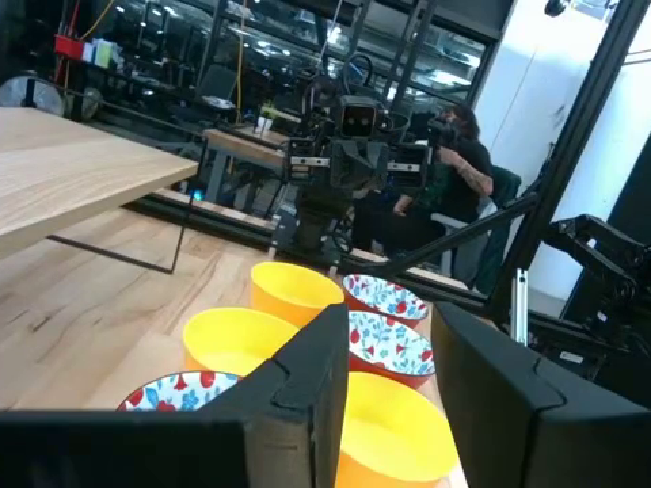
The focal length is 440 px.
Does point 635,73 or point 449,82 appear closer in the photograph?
point 635,73

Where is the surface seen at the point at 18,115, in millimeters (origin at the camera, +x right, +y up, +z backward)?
(-309, 129, -461)

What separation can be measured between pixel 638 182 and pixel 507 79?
1.57 metres

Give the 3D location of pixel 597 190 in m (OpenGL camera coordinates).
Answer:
(2.029, 0.400, -3.130)

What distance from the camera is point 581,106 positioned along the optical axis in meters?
0.67

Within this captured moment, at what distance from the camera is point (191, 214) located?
77.3 centimetres

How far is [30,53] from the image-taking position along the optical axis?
12.922 ft

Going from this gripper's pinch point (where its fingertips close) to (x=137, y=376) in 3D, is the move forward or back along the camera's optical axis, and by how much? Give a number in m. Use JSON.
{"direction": "forward", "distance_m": 0.266}

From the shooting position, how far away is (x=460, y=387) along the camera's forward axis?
0.278ft

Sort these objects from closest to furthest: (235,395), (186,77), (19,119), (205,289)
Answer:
(235,395), (19,119), (205,289), (186,77)

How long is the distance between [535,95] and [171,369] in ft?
12.96

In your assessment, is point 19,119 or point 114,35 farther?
point 114,35

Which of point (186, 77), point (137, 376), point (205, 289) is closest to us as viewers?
point (137, 376)

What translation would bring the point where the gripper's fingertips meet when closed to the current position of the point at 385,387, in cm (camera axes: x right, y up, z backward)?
(3.8, -11.0, -28.7)

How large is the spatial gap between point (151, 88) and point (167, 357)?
4020 mm

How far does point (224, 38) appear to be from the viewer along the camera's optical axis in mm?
3796

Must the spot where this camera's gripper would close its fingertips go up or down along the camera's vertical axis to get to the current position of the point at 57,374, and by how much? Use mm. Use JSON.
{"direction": "down", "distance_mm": 81}

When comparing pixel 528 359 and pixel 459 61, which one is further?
pixel 459 61

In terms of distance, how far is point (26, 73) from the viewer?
3.67m

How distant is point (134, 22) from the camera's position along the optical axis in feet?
12.52

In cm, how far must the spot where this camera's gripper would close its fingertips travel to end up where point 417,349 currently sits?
39.6

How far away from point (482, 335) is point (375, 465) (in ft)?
1.03

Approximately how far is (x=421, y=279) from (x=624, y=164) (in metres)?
3.02

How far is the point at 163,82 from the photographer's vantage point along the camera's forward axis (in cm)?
388.9

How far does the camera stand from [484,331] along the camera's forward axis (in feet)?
0.28

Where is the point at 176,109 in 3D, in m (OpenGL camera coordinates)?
(-1.289, 1.179, -3.929)

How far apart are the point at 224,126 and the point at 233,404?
2343mm
